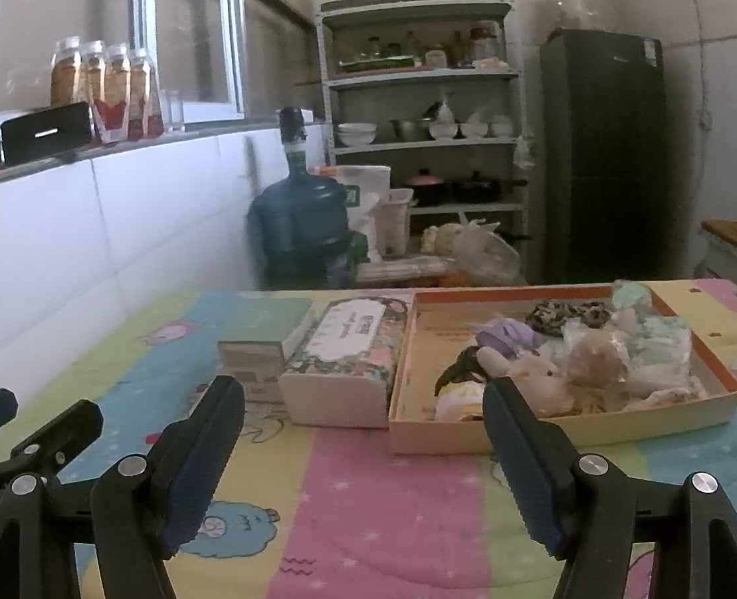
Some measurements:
What's the range from the camera to point column 419, row 149 (centimeters)? Use a full sentence.
Answer:
The estimated depth of point column 419, row 149 from the camera is 211.7 centimetres.
please estimate depth for point column 606, row 134
I need it in centimeters. Use a full sentence.
Answer:
Seen from the camera, point column 606, row 134 lies at a depth of 156.8 centimetres.
Please tell me the depth of point column 187, row 216 as seen from the camera. I need it in centimeters. Use a full sentence.
Answer:
Point column 187, row 216 is at a depth of 78.5 centimetres.
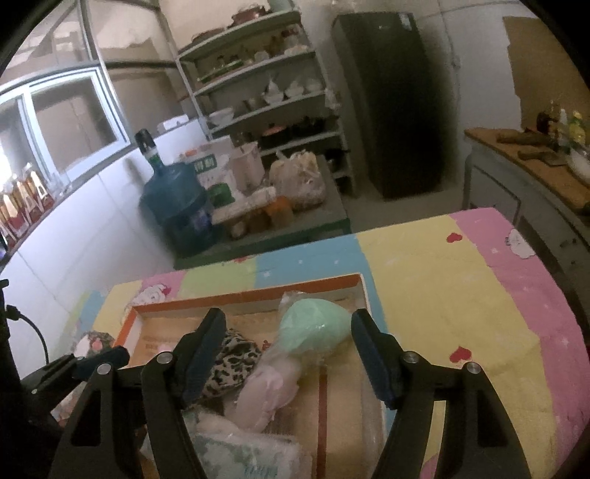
What's the range from the camera to point column 296, row 61 (centimeters)? Use a full sentence.
Answer:
The estimated depth of point column 296, row 61 from the camera is 135.3 centimetres.
please estimate depth for point column 394, row 112
I need it in centimeters. Use a full sentence.
Answer:
Seen from the camera, point column 394, row 112 lies at a depth of 122.6 centimetres.
Please tell me the depth of point column 455, row 110 as seen from the camera. I need it in centimeters. Use a full sentence.
Answer:
Point column 455, row 110 is at a depth of 106.9 centimetres.
